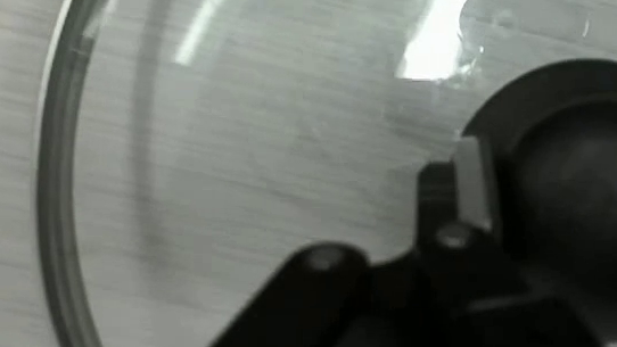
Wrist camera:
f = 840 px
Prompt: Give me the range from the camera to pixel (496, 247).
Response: 0.123 metres

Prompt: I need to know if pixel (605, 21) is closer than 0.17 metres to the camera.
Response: No

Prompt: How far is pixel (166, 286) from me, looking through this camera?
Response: 0.281 metres

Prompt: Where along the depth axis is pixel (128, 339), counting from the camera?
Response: 0.293 metres

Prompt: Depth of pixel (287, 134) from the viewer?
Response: 0.249 metres

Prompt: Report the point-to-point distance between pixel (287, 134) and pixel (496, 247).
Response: 0.133 metres

